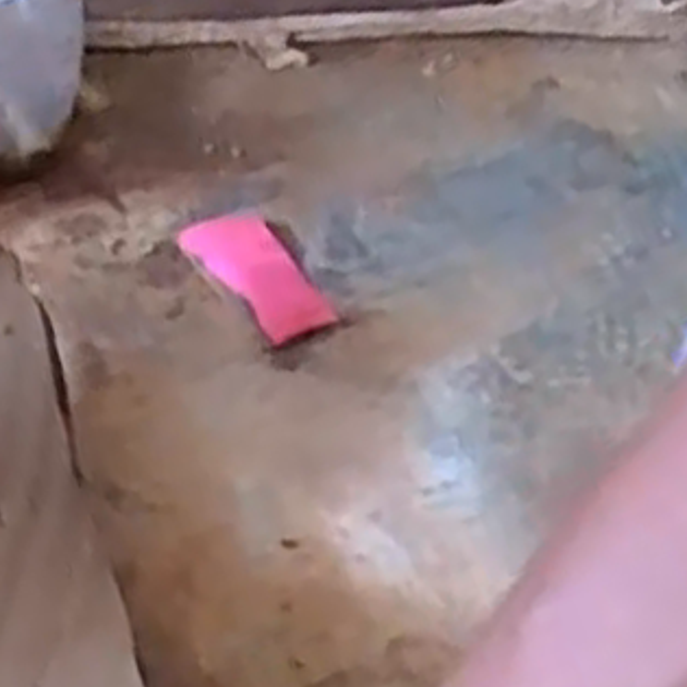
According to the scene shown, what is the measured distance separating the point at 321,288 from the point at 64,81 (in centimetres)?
18.9

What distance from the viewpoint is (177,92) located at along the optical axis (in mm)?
932

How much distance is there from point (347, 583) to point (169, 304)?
0.664ft

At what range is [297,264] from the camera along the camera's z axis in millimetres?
804

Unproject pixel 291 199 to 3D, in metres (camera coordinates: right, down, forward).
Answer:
(-0.029, -0.080, 0.850)

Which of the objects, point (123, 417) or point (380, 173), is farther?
point (380, 173)

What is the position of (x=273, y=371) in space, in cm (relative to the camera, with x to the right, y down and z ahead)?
(-3.4, 1.4, 74.8)

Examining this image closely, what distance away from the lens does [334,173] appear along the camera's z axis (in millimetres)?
867

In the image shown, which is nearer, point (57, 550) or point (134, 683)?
point (134, 683)

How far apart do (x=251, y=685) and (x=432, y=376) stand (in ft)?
0.639

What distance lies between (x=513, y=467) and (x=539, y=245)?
0.565 feet

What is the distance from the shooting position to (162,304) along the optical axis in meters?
0.783

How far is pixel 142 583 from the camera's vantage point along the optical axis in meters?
0.640

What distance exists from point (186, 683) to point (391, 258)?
288mm

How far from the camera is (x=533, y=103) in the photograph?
917 mm

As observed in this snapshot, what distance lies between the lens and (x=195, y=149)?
0.885m

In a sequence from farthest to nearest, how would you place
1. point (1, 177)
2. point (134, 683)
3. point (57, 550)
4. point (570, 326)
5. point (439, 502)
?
point (1, 177), point (570, 326), point (439, 502), point (57, 550), point (134, 683)

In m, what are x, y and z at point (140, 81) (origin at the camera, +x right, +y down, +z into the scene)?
(-0.128, -0.165, 0.951)

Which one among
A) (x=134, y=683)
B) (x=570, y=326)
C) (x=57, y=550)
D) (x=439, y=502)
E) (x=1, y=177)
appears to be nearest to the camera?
(x=134, y=683)

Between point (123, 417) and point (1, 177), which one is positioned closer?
point (123, 417)

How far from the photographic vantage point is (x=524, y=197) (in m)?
0.850

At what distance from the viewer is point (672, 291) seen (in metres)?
0.793

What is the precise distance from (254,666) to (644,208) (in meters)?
0.362
